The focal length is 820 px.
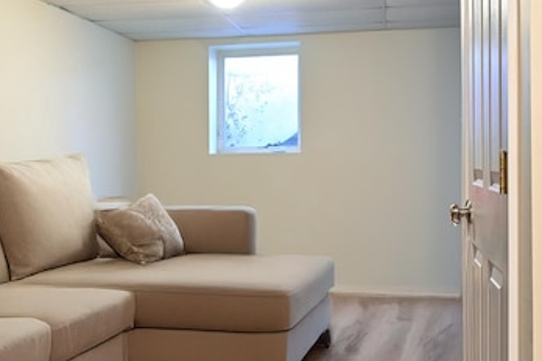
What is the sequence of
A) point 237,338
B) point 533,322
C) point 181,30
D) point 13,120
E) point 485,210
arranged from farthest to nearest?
1. point 181,30
2. point 13,120
3. point 237,338
4. point 485,210
5. point 533,322

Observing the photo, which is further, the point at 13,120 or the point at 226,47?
the point at 226,47

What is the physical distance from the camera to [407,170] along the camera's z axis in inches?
222

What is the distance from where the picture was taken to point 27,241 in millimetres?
3424

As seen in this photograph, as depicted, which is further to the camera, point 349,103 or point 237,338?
point 349,103

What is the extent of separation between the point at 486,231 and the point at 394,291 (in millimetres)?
4076

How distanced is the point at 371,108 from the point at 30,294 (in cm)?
332

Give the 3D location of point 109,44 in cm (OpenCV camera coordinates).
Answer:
(-110, -93, 553)

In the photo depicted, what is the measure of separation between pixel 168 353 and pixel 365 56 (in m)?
3.12

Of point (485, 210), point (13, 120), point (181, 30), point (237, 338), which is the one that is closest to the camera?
point (485, 210)

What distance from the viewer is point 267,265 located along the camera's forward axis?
365 centimetres

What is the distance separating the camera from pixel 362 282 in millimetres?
5747

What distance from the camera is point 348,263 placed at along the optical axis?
576cm

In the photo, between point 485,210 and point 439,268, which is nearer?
point 485,210

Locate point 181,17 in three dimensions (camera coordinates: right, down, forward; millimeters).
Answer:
(-563, -1020, 5124)

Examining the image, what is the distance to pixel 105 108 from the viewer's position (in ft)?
17.8

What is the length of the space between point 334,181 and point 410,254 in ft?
2.38

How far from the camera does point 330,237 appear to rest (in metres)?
5.78

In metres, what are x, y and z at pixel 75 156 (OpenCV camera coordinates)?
(-1.01, -0.13, 4.19)

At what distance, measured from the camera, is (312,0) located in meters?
4.66

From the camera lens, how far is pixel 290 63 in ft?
19.5

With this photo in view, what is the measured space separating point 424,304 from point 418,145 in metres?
1.08

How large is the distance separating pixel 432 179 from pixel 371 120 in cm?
58
